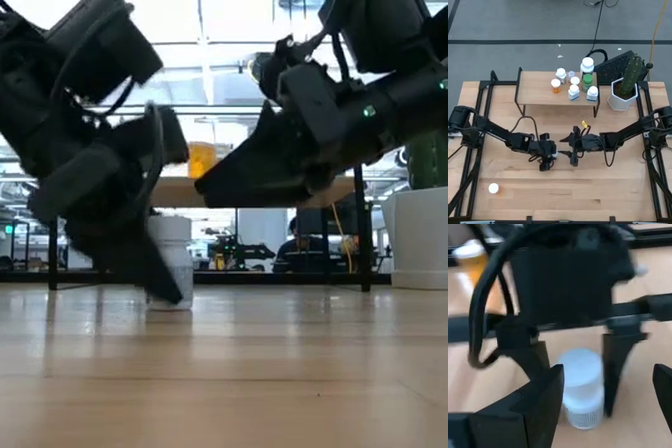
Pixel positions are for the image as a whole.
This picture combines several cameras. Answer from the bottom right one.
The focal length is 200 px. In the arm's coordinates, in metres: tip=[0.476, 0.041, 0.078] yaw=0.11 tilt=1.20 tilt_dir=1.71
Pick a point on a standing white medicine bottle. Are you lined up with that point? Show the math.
Standing white medicine bottle: pixel (580, 387)
Going straight down, the gripper lands at: (610, 438)
Gap right in the image ≈ -0.018 m
Gap up in the image ≈ 0.009 m
Image right, in the arm's axes = (cos(yaw), sin(yaw)) = (cos(0.11), sin(0.11)) = (0.994, 0.110)
Image up, in the arm's axes = (-sin(yaw), cos(yaw)) = (-0.110, 0.994)
Move = gap right × image right + gap up × image up = -0.018 × (0.994, 0.110) + 0.009 × (-0.110, 0.994) = (-0.019, 0.007) m
New position = tip + move = (0.476, 0.041) + (-0.019, 0.007) = (0.457, 0.048) m
Length of the move = √((-0.019)² + 0.007²) = 0.02025 m
Lined up (within 0.02 m)? 0.02025 ≥ 0.02, so no
